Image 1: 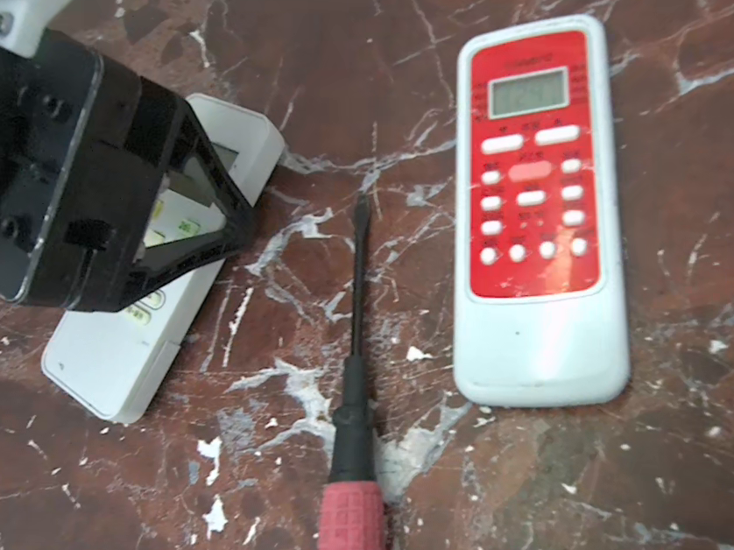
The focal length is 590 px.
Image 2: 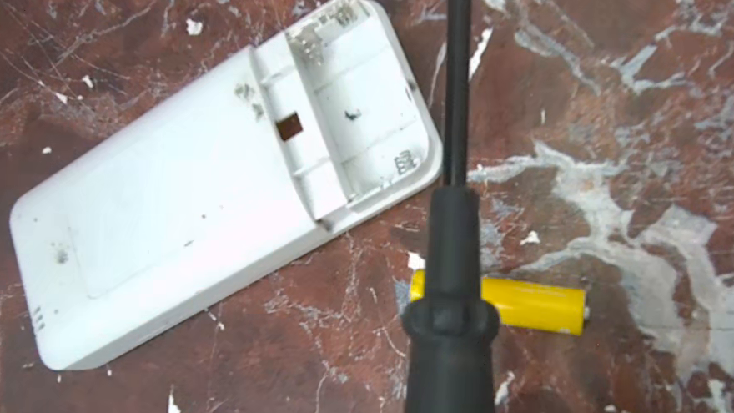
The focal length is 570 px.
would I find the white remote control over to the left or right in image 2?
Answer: Left.
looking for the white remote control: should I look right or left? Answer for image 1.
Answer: Right.
